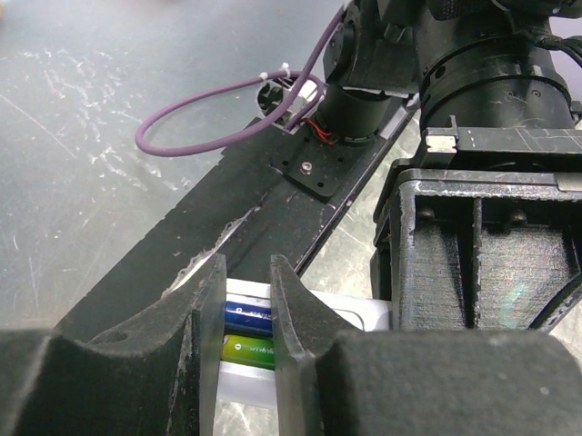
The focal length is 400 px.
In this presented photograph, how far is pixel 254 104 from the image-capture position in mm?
428

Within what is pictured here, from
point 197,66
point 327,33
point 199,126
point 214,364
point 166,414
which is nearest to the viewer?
point 166,414

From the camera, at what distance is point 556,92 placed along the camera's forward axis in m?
0.17

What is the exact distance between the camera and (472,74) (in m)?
0.17

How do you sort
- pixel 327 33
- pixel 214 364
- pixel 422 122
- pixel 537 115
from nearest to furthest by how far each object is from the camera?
pixel 214 364 → pixel 537 115 → pixel 422 122 → pixel 327 33

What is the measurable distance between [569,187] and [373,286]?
8.2cm

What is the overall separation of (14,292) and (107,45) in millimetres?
303

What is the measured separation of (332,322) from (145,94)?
396 mm

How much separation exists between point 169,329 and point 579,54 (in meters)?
0.18

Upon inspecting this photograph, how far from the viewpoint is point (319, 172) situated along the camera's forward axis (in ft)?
1.28

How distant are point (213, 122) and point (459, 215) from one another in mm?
318

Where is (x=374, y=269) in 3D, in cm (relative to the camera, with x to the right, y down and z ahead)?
(3.7, 2.3, 18.3)

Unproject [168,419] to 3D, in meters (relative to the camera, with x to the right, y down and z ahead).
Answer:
(-0.019, 0.032, 0.061)

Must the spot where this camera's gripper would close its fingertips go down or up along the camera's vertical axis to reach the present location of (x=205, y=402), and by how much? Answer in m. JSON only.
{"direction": "down", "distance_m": 0.026}

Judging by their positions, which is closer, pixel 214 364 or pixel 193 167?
pixel 214 364

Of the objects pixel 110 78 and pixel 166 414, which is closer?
pixel 166 414

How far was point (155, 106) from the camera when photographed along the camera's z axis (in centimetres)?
40.4

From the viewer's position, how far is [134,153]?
36.9 cm

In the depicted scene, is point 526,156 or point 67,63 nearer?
point 526,156

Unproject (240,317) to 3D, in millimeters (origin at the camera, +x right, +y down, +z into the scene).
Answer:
(-18, 35, 139)

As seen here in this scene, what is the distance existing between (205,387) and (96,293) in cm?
24.0

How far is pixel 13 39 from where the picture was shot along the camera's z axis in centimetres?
42.3

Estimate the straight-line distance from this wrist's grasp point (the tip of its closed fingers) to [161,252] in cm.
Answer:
19.4

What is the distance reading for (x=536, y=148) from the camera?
0.14m

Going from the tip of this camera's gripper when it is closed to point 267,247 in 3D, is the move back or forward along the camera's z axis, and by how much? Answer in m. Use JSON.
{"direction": "forward", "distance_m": 0.195}

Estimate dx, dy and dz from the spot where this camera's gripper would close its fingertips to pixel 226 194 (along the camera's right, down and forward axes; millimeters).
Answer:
(-43, -39, 212)

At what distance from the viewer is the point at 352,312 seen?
14.2cm
